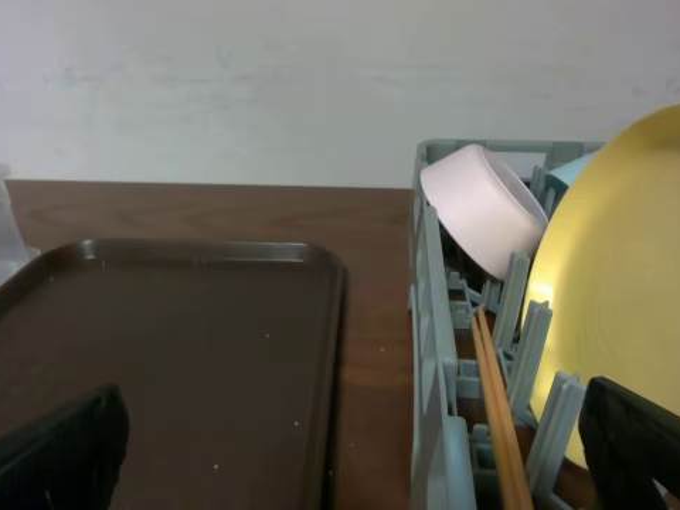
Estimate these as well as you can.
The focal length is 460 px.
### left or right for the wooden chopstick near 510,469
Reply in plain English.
To reach the wooden chopstick near 510,469, the hand has to go right.

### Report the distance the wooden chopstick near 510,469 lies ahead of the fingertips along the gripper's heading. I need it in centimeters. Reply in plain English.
Counting only the direction the gripper points, the wooden chopstick near 510,469 is ahead of the jaw tips by 9.8 cm.

